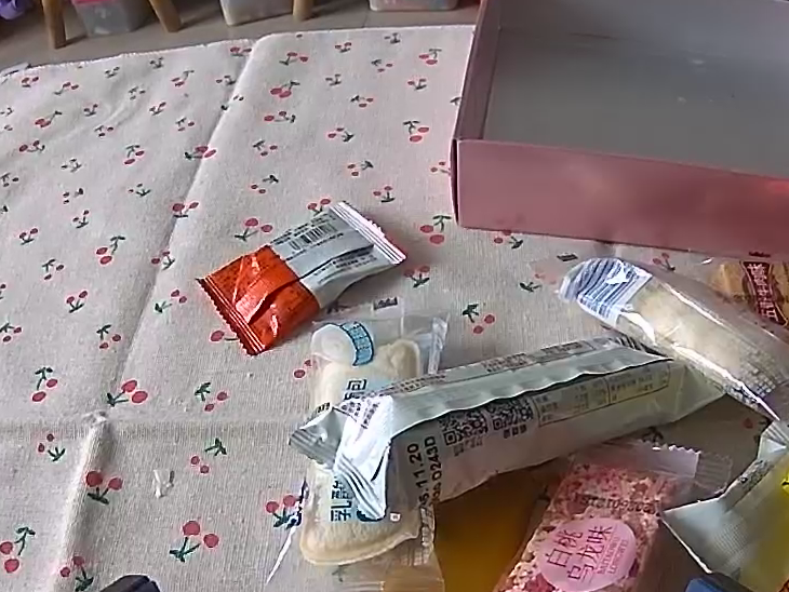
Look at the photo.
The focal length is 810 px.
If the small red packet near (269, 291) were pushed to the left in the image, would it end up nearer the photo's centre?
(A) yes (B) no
(B) no
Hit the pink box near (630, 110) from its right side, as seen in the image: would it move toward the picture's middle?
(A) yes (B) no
(A) yes
